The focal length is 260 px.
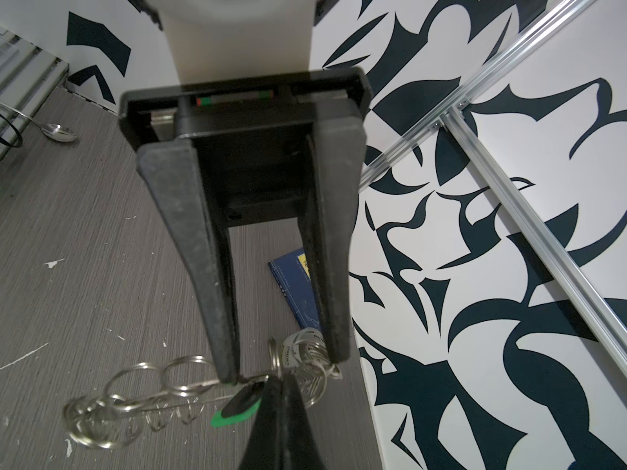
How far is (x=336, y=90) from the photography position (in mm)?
111

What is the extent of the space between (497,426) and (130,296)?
62.0 cm

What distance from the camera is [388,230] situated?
73.4 centimetres

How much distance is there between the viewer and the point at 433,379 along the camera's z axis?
0.557m

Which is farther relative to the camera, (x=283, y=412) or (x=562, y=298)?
(x=562, y=298)

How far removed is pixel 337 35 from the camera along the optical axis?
532 millimetres

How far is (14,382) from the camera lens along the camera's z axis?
24.1 centimetres

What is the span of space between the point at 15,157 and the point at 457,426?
0.836 metres

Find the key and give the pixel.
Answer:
(238, 408)

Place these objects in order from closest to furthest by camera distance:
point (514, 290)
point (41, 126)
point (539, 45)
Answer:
point (41, 126) → point (514, 290) → point (539, 45)

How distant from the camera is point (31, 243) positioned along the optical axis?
0.998ft

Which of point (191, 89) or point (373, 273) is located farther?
point (373, 273)

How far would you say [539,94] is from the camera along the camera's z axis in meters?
0.571

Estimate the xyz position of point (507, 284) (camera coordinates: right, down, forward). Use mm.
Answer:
(344, 85, 521)

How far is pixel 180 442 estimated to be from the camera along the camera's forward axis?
0.321 meters

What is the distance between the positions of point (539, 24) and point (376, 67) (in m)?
0.313

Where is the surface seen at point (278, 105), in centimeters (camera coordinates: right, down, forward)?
(-1.4, -4.6, 9.8)

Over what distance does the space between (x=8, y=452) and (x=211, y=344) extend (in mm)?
340
